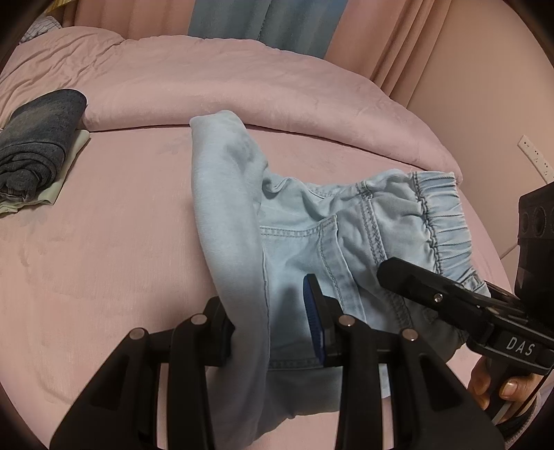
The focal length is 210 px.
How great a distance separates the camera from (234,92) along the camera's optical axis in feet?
1.039

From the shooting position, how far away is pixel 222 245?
93 mm

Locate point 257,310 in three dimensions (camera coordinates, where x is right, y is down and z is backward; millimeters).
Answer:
(-9, 36, -86)

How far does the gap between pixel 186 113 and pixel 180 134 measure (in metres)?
0.041

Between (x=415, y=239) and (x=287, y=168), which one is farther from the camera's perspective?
(x=287, y=168)

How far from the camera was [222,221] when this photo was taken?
99mm

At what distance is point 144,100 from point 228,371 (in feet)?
1.313

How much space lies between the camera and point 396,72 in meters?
0.878

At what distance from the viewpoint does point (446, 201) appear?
12.8cm

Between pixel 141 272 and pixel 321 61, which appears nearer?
pixel 141 272

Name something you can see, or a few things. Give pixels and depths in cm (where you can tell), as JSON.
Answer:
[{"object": "elastic waistband", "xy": [440, 221], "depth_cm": 12.8}, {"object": "light-blue denim pants", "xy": [311, 221], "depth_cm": 17.1}, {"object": "pink bed sheet", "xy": [103, 225], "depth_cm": 18.4}, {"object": "folded dark denim garment", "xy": [37, 142]}, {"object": "pink duvet", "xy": [242, 80], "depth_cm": 33.8}, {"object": "pale folded cloth", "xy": [56, 186]}]

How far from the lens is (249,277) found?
0.304 ft

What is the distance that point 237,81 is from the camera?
327 millimetres

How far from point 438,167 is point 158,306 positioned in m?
0.769

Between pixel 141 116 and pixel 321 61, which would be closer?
pixel 141 116

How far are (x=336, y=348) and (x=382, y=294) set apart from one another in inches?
3.76

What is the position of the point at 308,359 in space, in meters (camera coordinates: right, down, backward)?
(0.019, 0.080, -0.108)

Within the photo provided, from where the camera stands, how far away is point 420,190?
14.3 cm
